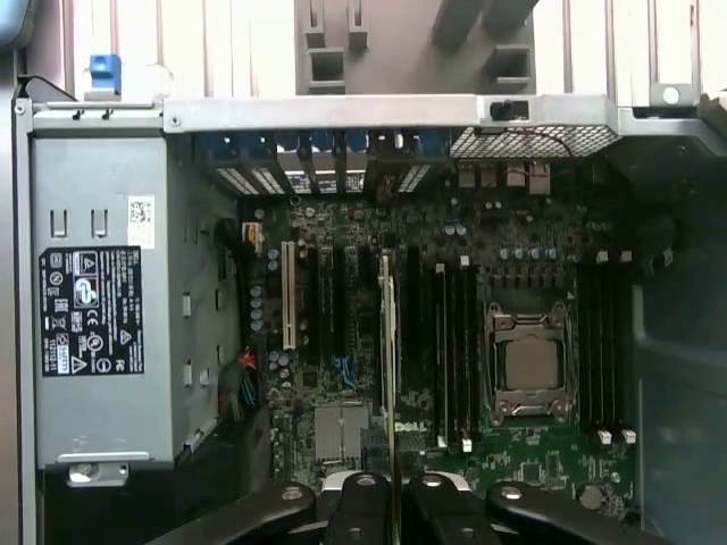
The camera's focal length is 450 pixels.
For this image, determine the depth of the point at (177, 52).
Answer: Approx. 38.8 centimeters
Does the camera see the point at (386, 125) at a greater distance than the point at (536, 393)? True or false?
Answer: False
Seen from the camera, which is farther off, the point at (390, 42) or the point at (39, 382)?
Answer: The point at (390, 42)
